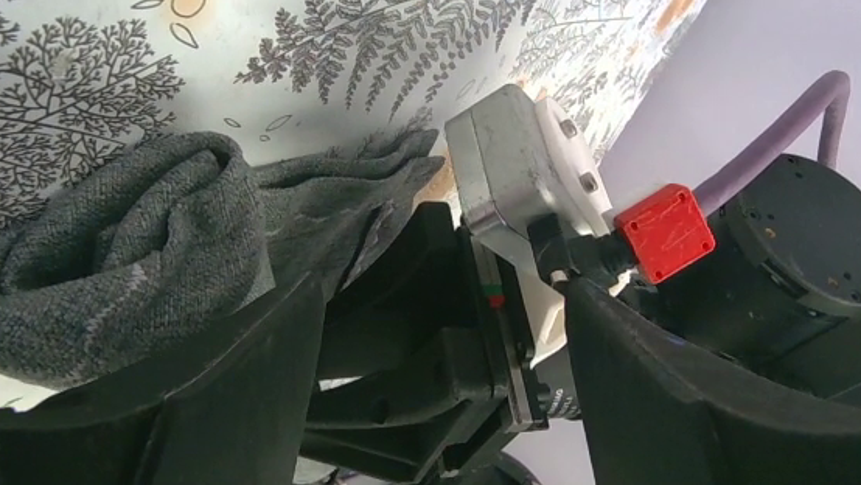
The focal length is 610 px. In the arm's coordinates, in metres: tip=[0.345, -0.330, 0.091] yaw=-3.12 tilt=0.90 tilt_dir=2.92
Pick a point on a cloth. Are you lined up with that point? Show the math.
Cloth: pixel (176, 232)
Spot straight below the gripper: (243, 134)
Offset right in the picture: about -0.033 m
Offset up in the picture: about 0.015 m, after correcting for the viewing angle (in raw pixels, the point is below the landing spot)
Picture right, in the arm's axes = (cos(yaw), sin(yaw)) = (cos(-3.12), sin(-3.12)) = (-1.000, -0.022)
Picture up, in the arm's axes = (-sin(yaw), cos(yaw)) = (0.022, -1.000)
Move = offset right * picture right + offset up * picture up = -0.033 * (-1.000, -0.022) + 0.015 * (0.022, -1.000) = (0.033, -0.014) m
Target = tip + move = (0.345, -0.330) + (0.033, -0.014) = (0.378, -0.344) m
Length of the move = sqrt(0.033^2 + (-0.014)^2) = 0.036 m
Lined up (within 0.02 m)? 0.036 >= 0.02, so no
